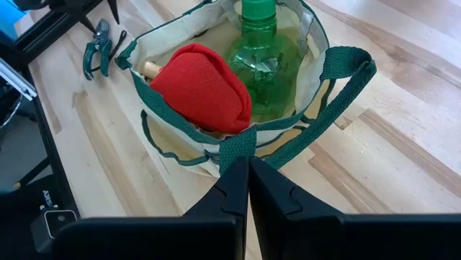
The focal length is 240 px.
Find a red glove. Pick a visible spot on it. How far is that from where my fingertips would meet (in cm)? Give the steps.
Where the fingertips would meet: at (252, 168), depth ≈ 10.9 cm
Red glove: at (202, 91), depth ≈ 16.3 cm
Ahead = object depth − fingertip depth = 16.3 − 10.9 = 5.4 cm
Right of the fingertips ≈ -3.0 cm
Down from the fingertips ≈ -4.4 cm
Distance = √(ahead² + right² + down²) = √(5.4² + (-3.0)² + (-4.4)²) = 7.6 cm
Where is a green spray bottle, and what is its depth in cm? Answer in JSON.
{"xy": [263, 53], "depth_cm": 22.5}
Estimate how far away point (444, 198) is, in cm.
23.6
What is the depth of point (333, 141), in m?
0.28
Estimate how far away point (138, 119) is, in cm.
38.4
